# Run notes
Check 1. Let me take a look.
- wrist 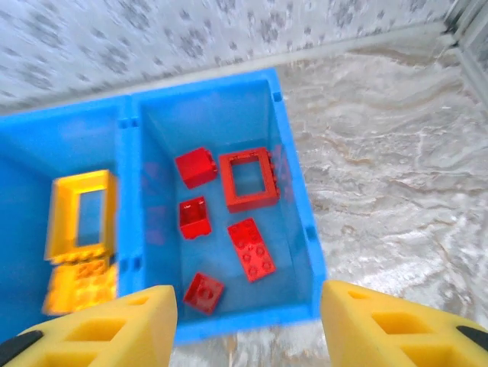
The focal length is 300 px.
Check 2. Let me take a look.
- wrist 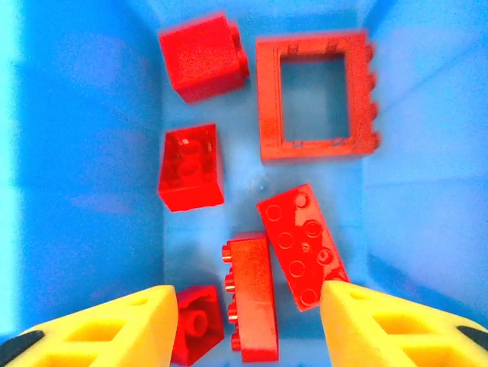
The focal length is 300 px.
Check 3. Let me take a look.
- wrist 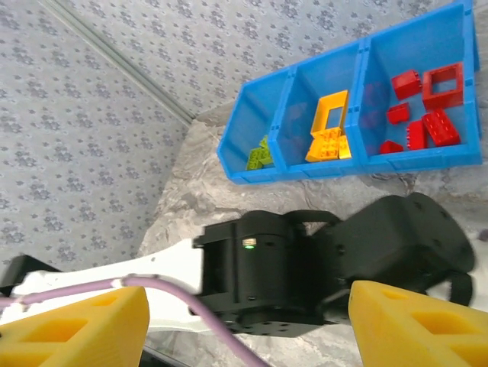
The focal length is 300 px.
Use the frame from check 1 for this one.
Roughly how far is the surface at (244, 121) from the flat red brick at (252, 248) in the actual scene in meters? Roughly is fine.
About 0.15 m.
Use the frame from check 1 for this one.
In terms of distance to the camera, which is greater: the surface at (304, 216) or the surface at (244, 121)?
The surface at (244, 121).
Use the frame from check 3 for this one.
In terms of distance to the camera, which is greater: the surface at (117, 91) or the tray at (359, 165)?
The surface at (117, 91).
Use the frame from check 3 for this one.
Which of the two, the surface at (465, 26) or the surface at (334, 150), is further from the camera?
The surface at (334, 150).
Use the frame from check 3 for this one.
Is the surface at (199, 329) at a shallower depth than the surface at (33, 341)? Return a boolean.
False
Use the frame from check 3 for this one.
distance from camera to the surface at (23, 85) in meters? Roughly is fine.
About 0.74 m.
